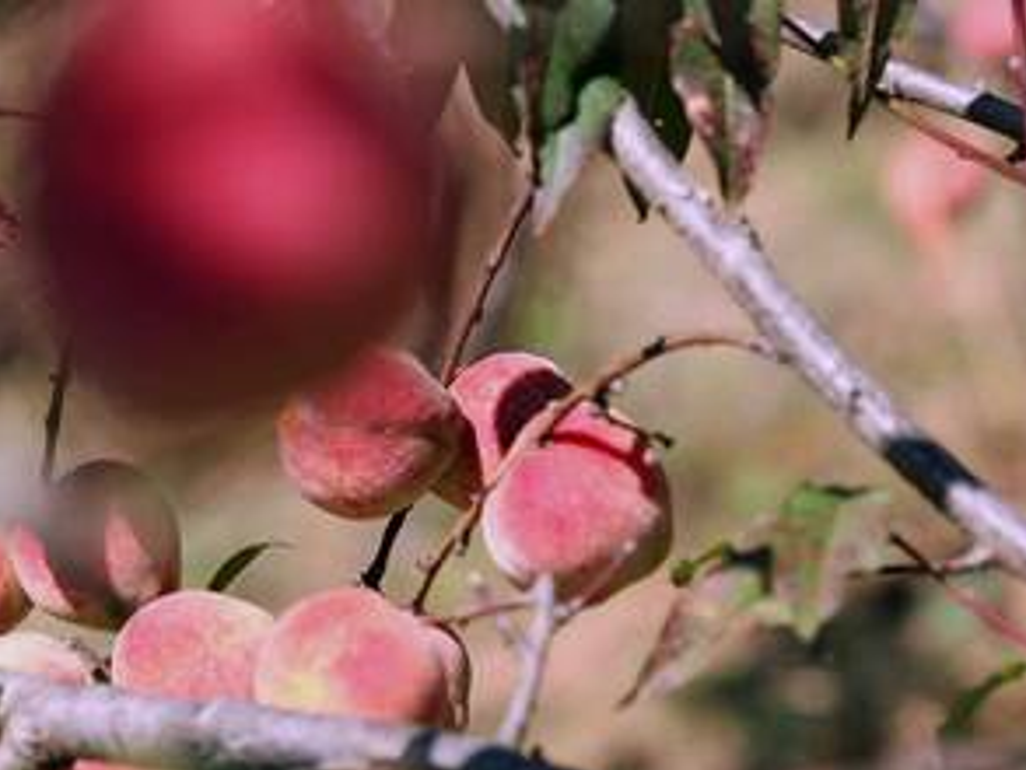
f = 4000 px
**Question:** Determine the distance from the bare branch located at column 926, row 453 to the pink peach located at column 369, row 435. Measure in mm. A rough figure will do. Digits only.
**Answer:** 171

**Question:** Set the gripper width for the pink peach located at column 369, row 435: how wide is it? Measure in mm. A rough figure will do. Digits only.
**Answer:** 49

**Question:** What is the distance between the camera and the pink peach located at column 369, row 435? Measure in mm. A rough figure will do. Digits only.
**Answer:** 1088

